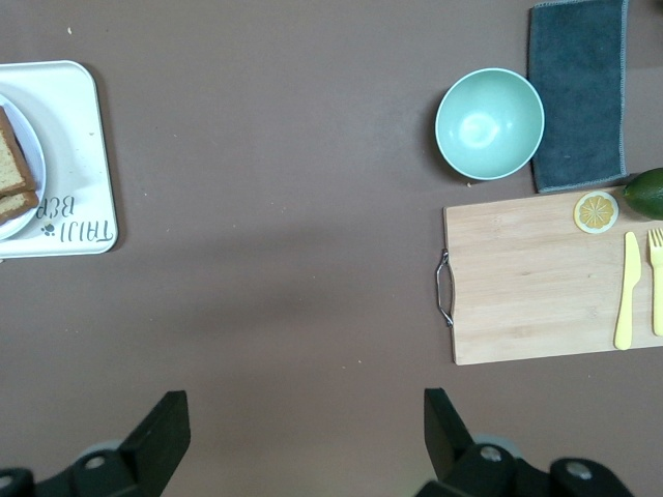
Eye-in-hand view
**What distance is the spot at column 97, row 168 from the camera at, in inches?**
Around 22.3 in.

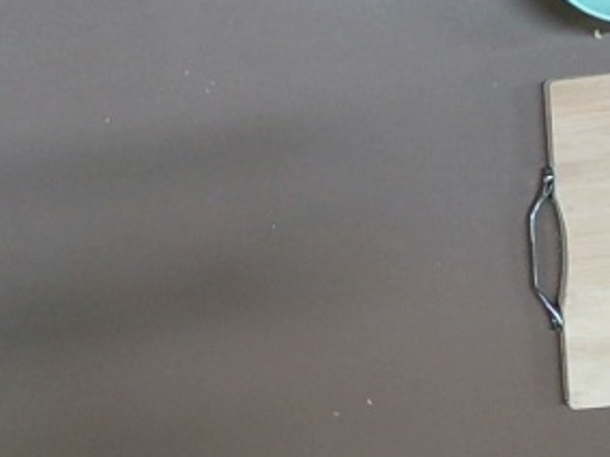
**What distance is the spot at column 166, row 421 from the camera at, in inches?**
Around 24.6 in.

